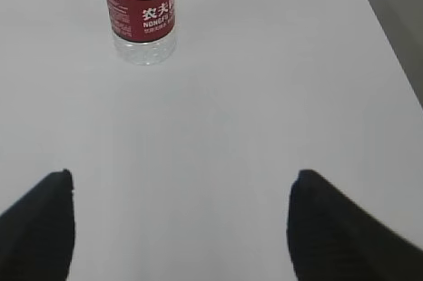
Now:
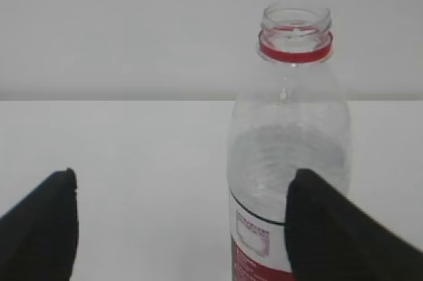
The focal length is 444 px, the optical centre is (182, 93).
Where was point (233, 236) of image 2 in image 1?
out of view
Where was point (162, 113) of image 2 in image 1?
out of view
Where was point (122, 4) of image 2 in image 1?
out of view
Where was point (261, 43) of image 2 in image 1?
out of view
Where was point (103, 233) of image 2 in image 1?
[14, 13]
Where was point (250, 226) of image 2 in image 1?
out of view
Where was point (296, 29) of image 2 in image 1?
out of view
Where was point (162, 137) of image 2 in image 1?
out of view
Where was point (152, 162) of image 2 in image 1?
out of view
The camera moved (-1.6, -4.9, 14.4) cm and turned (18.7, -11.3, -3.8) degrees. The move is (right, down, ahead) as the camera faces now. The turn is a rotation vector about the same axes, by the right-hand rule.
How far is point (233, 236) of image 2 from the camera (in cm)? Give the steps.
In image 1: out of view, so can't triangulate
Depth ~ 25.3 cm
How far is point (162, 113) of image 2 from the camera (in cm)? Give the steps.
In image 1: out of view, so can't triangulate
Depth ~ 52.0 cm
